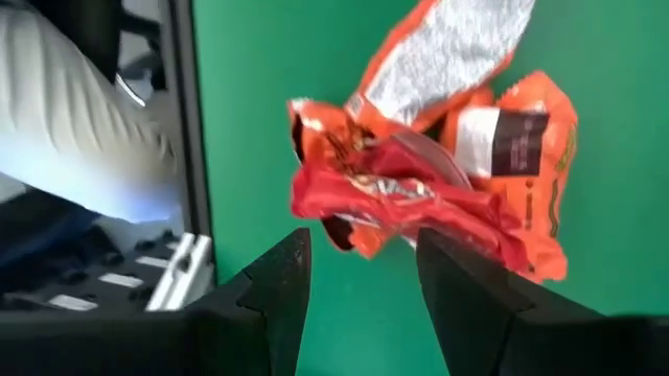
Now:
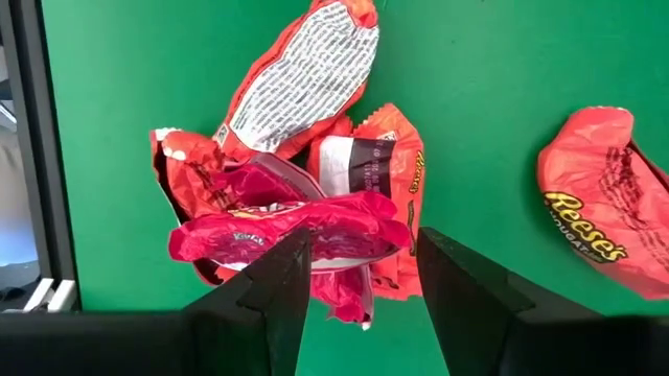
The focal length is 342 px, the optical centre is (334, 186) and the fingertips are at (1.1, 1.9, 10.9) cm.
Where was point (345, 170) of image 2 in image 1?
[488, 143]
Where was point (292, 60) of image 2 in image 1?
[434, 25]
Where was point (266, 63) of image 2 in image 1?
[407, 29]
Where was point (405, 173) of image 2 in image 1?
[552, 149]
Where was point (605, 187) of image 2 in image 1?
out of view
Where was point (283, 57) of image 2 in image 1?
[425, 23]
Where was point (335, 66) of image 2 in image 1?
[482, 31]
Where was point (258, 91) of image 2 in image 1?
[396, 59]
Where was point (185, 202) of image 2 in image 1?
[317, 170]
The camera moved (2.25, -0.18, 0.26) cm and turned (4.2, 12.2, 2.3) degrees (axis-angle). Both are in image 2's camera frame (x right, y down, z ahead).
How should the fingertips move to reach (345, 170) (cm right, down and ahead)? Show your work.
Match in image 1: (488, 143)
Lens distortion: small
Without the rotation = (488, 143) rotated by (-4.2, -12.2, -2.3) degrees = (405, 166)
Parallax in x = 405 - 345 = 60 px
Pixels from centre = 405 - 334 = 71 px
Depth = (focal length · move right - pixels from centre · move ahead) / parallax = (342 · 2.25 - 71 · 0.26) / 60 = (769.5 - 18.46) / 60 = 751.04 / 60 = 12.5 cm
Right of the camera = (x - centre x) · depth / focal length = (345 - 334) · 12.5 / 342 = 0.4 cm
Down from the camera = (y - centre y) · depth / focal length = (170 - 186) · 12.5 / 342 = -0.6 cm
From the fingertips = (right, down, depth) - fingertips = (0.4, -0.6, 12.5) - (1.1, 1.9, 10.9) = (-0.7, -2.5, 1.6) cm
Between the fingers? no
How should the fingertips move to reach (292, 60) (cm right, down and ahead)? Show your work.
Match in image 1: (434, 25)
Lens distortion: small
Without the rotation = (434, 25) rotated by (-4.2, -12.2, -2.3) degrees = (351, 58)
Parallax in x = 351 - 292 = 59 px
Pixels from centre = 351 - 334 = 17 px
Depth = (focal length · move right - pixels from centre · move ahead) / parallax = (342 · 2.25 - 17 · 0.26) / 59 = (769.5 - 4.42) / 59 = 765.08 / 59 = 13.0 cm
Right of the camera = (x - centre x) · depth / focal length = (292 - 334) · 13.0 / 342 = -1.6 cm
Down from the camera = (y - centre y) · depth / focal length = (60 - 186) · 13.0 / 342 = -4.8 cm
From the fingertips = (right, down, depth) - fingertips = (-1.6, -4.8, 13.0) - (1.1, 1.9, 10.9) = (-2.7, -6.7, 2.1) cm
Between the fingers? no
